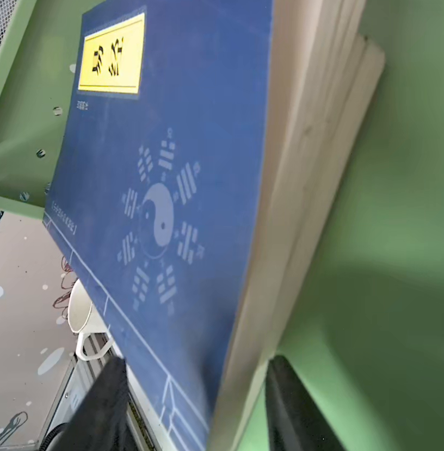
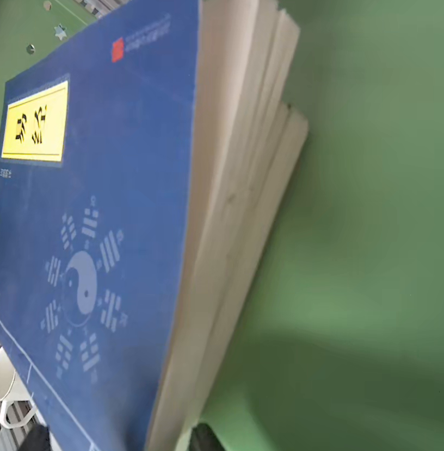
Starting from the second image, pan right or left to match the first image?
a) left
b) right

a)

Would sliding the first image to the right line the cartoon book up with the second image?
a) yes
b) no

b)

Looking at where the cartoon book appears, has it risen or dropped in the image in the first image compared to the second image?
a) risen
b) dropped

a)

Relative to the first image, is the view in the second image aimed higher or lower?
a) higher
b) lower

a)

